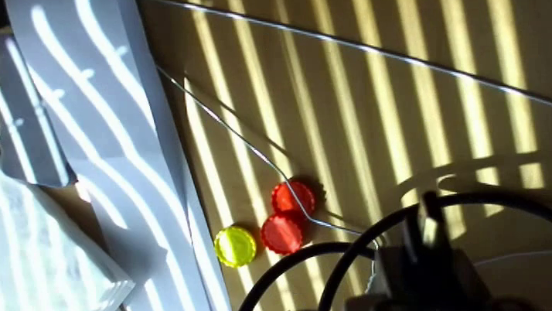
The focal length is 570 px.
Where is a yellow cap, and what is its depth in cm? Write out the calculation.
Pixel: (234, 238)
Opposite edges: (226, 228), (244, 264)
Apparent span = sqrt((244 - 226)^2 + (264 - 228)^2) = 40 px
Physical span ≈ 3.0 cm
Depth = focal length * physical span / apparent span = 570 * 3.0 / 40 = 42.8 cm
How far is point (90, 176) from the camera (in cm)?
41.3
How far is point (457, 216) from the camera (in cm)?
38.6
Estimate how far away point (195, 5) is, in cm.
37.6
